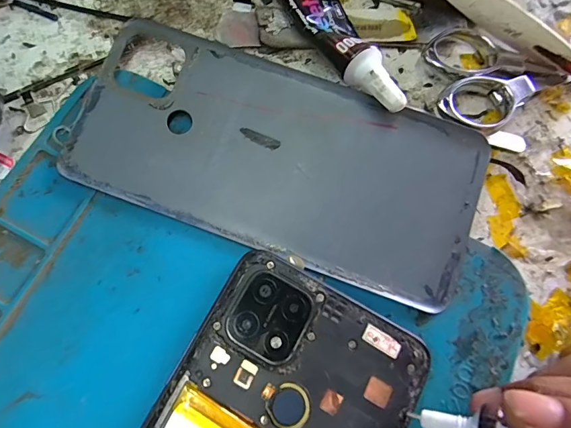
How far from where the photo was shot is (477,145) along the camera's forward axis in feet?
0.489

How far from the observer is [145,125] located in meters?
0.146

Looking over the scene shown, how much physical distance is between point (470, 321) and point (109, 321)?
0.130m

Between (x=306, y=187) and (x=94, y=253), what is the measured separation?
0.084m

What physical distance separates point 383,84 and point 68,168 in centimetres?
12.5

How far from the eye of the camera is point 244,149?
0.146m

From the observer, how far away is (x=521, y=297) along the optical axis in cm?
14.6

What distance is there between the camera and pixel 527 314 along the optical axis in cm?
14.5

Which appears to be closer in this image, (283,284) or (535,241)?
(283,284)

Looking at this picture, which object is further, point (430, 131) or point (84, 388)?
point (430, 131)

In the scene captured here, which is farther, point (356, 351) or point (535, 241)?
point (535, 241)

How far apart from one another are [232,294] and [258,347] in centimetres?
1.9

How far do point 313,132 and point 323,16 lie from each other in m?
0.055

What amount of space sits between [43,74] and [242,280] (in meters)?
0.124

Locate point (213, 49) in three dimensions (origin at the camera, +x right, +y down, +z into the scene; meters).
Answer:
(-0.030, -0.069, 0.149)

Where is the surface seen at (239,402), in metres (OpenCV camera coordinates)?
(-0.015, 0.060, 0.125)

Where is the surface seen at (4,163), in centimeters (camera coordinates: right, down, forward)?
(-11.1, -2.0, 14.1)

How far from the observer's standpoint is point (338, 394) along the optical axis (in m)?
0.128

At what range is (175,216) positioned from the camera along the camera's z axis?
141mm

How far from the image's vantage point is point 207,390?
12.5 cm

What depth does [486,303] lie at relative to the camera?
0.474 feet
